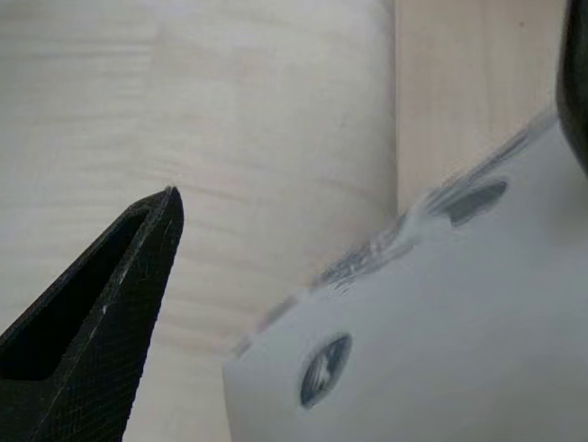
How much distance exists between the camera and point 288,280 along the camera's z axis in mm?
262

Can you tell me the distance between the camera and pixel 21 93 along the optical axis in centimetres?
30.4

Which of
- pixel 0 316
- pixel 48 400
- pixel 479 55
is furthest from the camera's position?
pixel 479 55

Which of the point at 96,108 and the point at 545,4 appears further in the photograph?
the point at 545,4

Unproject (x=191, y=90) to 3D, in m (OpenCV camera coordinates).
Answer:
(-0.051, -0.067, 0.306)

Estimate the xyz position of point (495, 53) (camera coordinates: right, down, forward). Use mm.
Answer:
(465, -386, 1299)

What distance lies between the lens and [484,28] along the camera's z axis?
52.21 inches

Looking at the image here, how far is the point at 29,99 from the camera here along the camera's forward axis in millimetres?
303

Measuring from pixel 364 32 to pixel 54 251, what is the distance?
196 mm

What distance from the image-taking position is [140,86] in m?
0.307

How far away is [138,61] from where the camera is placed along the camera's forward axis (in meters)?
0.313

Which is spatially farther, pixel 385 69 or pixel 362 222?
pixel 385 69

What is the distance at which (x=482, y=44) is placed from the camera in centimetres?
130.7

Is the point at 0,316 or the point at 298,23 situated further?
the point at 298,23

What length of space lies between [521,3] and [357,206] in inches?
51.60

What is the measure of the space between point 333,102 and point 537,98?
3.578ft

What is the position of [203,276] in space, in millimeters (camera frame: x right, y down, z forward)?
(-39, 24, 263)

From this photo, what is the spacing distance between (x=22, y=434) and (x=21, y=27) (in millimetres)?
297

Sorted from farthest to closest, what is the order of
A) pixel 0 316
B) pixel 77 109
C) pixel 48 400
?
pixel 77 109 > pixel 0 316 > pixel 48 400

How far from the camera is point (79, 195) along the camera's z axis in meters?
0.280

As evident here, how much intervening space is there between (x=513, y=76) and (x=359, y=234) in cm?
115.5

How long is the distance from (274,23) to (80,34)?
4.01 inches

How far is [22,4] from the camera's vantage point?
328 mm
